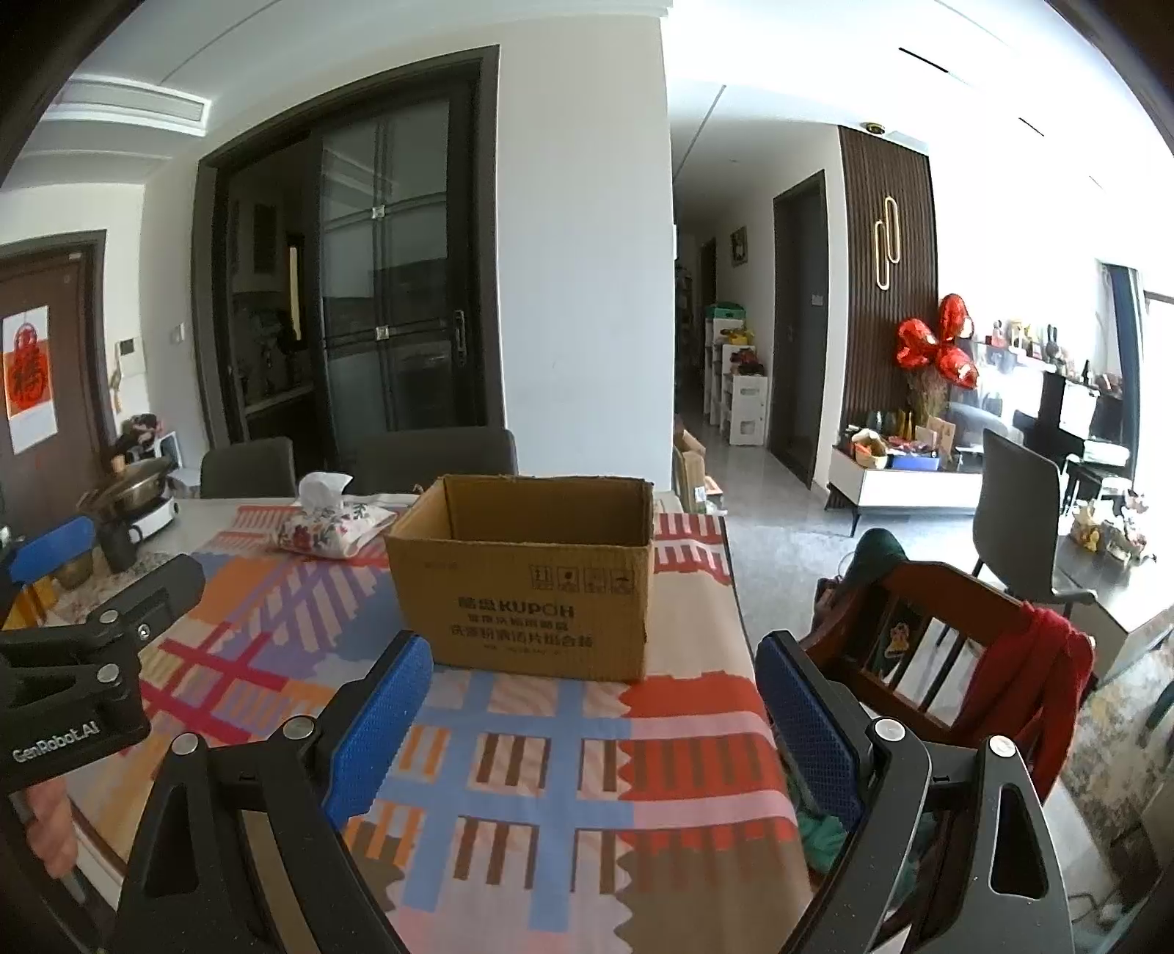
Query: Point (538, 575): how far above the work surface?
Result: About 12.3 cm
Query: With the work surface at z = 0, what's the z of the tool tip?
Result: About 23.1 cm
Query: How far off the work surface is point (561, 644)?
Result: About 4.9 cm
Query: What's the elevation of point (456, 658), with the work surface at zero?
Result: About 1.6 cm
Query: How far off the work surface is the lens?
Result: About 31.7 cm
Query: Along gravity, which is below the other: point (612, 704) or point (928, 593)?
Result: Point (612, 704)
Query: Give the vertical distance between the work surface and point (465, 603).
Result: About 8.8 cm
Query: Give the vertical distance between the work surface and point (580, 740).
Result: About 0.0 cm
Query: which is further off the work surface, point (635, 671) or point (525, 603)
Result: Point (525, 603)
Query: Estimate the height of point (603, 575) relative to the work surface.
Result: About 12.6 cm
